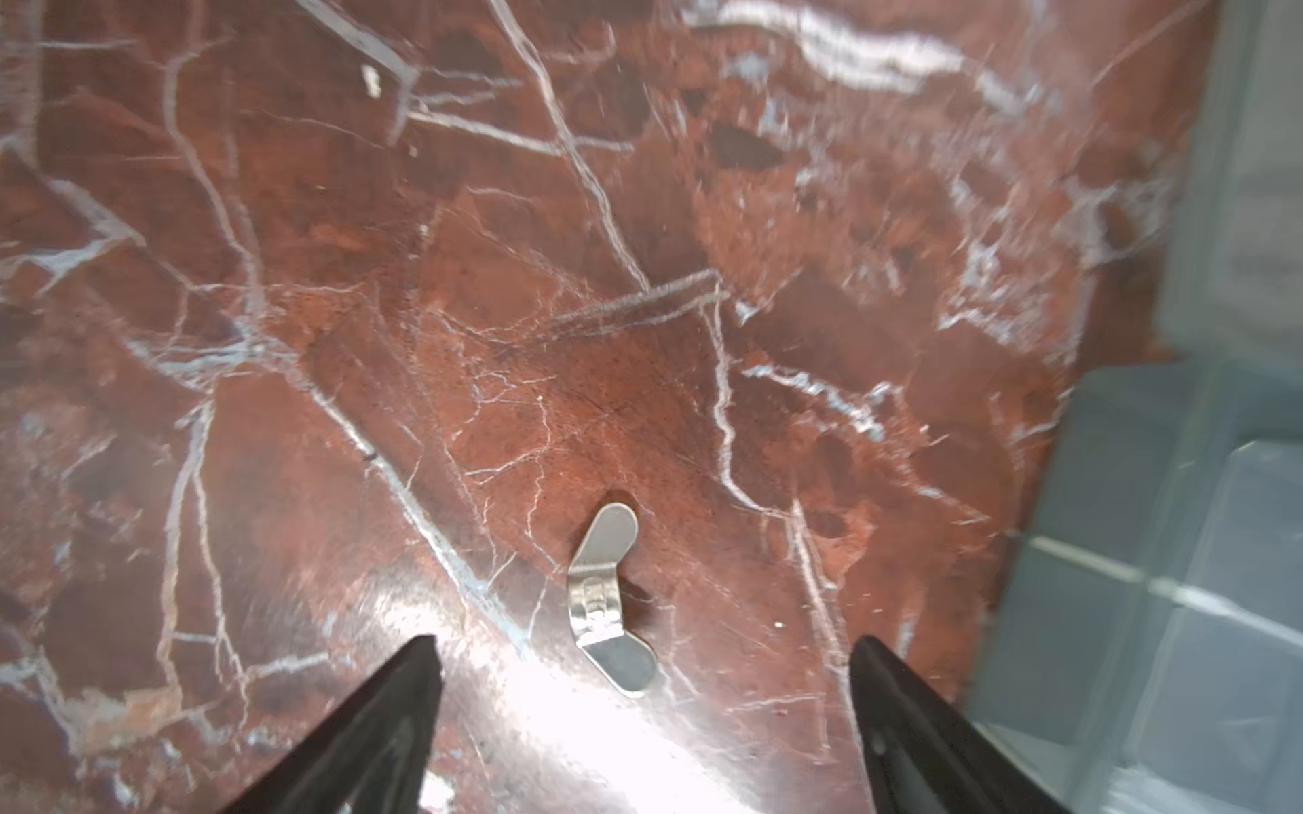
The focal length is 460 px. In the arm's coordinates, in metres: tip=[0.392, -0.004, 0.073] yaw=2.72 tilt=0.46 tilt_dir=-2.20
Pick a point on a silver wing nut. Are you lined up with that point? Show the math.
Silver wing nut: at (609, 599)
Where the gripper would land: (625, 559)
Offset right in the picture ≈ -0.005 m
Offset up in the picture ≈ -0.008 m
Picture right, in the arm's axes = (cos(yaw), sin(yaw)) = (cos(2.72), sin(2.72)) = (-0.912, 0.409)
Picture up, in the arm's axes = (-sin(yaw), cos(yaw)) = (-0.409, -0.912)
Move = offset right × picture right + offset up × picture up = -0.005 × (-0.912, 0.409) + (-0.008) × (-0.409, -0.912) = (0.008, 0.005) m
Goal = tip + move = (0.392, -0.004) + (0.008, 0.005) = (0.400, 0.001) m
Distance to move = √(0.008² + 0.005²) = 0.009 m
Lined up (within 0.02 m)? 0.009 < 0.02, so yes
